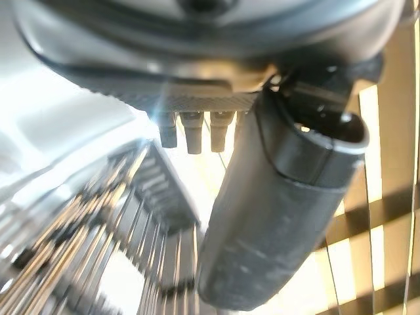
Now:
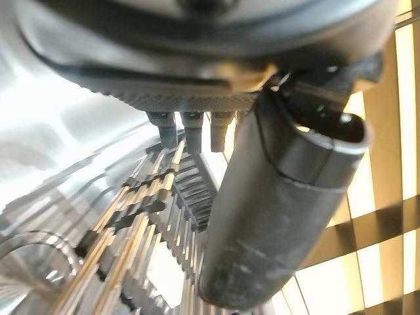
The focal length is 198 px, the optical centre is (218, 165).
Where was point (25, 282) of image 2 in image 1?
out of view
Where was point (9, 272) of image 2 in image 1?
out of view
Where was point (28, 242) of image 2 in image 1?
out of view
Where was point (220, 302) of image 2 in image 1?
on the gripper
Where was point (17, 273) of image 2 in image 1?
out of view
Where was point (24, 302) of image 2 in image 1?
out of view
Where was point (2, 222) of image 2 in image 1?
out of view
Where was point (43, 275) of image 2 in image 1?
out of view
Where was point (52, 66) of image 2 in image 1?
on the gripper
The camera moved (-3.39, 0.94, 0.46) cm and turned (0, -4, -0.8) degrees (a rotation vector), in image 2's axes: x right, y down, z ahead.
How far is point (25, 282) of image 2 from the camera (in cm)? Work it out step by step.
In image 1: out of view, so can't triangulate
Estimated depth ≈ 19.7 cm
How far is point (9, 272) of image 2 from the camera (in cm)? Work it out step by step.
In image 1: out of view, so can't triangulate
Estimated depth ≈ 18.8 cm
